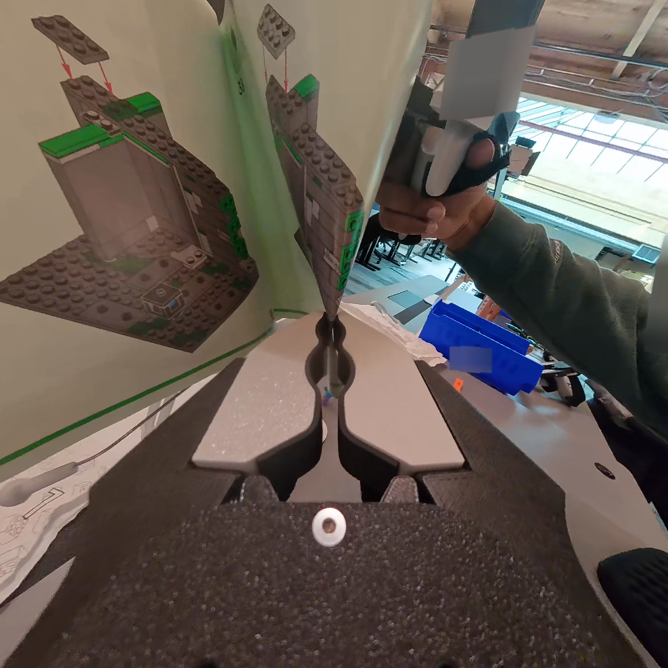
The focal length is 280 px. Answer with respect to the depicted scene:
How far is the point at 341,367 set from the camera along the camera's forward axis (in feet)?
0.34

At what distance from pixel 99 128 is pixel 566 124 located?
6930 millimetres

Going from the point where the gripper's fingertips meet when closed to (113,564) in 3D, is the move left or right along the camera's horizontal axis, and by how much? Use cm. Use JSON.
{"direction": "left", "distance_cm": 3.6}

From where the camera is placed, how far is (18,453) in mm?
101

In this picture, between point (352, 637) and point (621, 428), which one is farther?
point (621, 428)

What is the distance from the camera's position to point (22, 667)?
0.04 metres

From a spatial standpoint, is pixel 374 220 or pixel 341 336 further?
pixel 374 220

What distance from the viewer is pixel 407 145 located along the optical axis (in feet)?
0.67

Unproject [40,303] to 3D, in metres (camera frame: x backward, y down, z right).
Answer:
(-0.102, -0.011, -0.106)

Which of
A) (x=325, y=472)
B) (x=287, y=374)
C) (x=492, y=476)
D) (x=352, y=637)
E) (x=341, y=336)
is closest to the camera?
(x=352, y=637)

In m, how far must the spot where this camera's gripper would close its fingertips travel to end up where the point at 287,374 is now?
0.06

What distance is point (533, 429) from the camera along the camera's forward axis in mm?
581

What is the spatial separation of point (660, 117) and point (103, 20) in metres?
5.73

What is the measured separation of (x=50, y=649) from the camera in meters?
0.04

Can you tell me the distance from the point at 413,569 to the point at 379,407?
0.04 meters

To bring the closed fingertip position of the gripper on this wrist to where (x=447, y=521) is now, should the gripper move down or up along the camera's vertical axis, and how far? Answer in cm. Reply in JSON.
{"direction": "down", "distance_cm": 4.3}

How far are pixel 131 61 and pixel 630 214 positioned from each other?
7.08 metres

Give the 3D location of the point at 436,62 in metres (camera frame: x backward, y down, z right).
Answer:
(-4.292, -4.164, 1.564)

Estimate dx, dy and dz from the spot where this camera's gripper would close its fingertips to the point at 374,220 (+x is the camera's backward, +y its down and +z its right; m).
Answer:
(-3.234, -1.360, 0.490)

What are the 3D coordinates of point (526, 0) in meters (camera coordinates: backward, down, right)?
(-0.190, -0.226, 0.131)

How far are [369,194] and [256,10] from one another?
0.290 ft

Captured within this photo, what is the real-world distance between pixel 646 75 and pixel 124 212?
5.79 meters

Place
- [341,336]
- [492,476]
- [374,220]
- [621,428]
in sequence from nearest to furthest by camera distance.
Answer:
[492,476] < [341,336] < [621,428] < [374,220]

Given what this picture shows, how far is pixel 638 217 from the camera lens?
15.298 feet

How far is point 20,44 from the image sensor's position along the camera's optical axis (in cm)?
9.1

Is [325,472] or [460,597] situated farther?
[325,472]

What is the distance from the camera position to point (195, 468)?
0.06 metres
